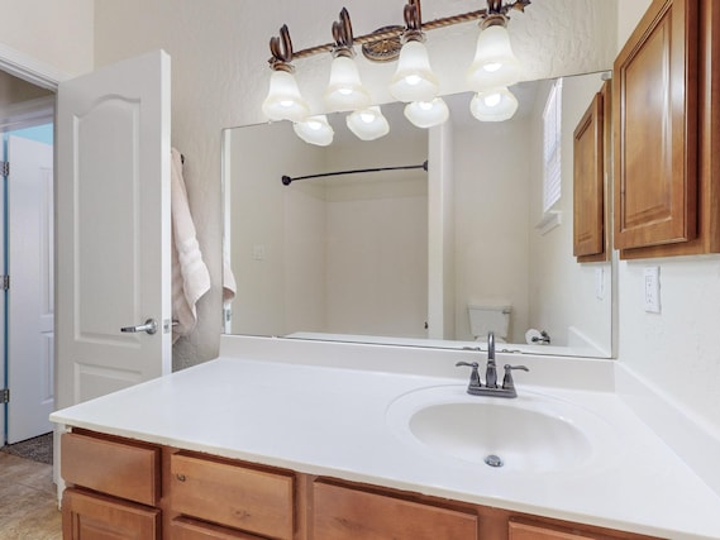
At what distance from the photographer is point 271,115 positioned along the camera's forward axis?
1407 millimetres

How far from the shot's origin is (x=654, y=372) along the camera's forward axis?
2.82ft

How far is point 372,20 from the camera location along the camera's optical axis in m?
1.37

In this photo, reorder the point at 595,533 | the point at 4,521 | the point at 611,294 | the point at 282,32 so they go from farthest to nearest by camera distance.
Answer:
the point at 4,521 → the point at 282,32 → the point at 611,294 → the point at 595,533

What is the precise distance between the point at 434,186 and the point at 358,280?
43cm

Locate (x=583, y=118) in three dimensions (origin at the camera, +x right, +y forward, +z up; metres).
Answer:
(0.69, 1.17, 0.46)

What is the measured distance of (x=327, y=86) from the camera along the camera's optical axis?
1433mm

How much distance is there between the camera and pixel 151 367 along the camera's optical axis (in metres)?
1.40

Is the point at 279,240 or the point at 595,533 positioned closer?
the point at 595,533

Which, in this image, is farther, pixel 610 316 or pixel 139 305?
pixel 139 305

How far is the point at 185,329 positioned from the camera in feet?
5.12

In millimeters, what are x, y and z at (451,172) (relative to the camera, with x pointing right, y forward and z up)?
(309, 1295, 330)

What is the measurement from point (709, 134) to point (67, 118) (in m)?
2.10

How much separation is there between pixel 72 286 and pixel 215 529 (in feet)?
4.21

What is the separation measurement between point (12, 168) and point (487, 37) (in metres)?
2.82

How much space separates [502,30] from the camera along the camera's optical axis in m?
1.12

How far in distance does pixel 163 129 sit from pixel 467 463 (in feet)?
4.63

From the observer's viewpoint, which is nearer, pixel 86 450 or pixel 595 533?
pixel 595 533

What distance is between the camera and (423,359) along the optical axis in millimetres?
1263

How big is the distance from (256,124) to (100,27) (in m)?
1.05

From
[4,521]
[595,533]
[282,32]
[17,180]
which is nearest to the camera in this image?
[595,533]

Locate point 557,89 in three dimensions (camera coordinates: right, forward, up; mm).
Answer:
(612, 1183, 561)
